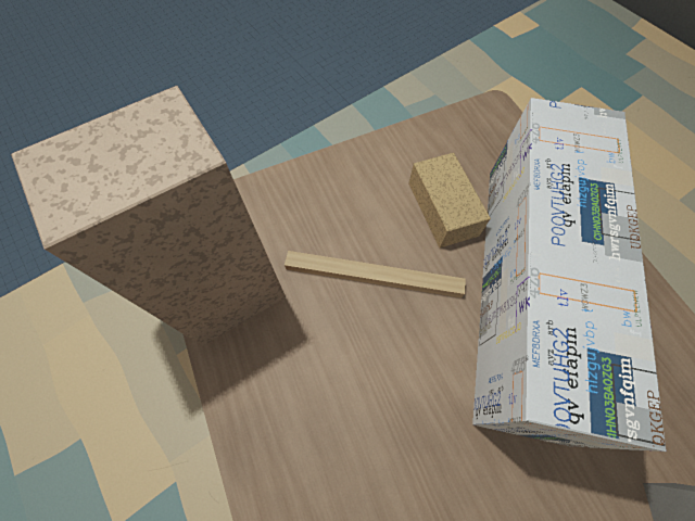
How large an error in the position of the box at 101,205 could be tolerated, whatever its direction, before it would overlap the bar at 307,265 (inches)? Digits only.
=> 0.5
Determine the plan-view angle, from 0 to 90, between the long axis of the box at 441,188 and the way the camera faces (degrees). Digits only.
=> 18
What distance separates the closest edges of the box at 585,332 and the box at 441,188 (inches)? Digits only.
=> 0.2
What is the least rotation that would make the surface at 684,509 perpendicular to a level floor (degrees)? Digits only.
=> 0
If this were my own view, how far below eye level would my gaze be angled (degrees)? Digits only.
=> 65
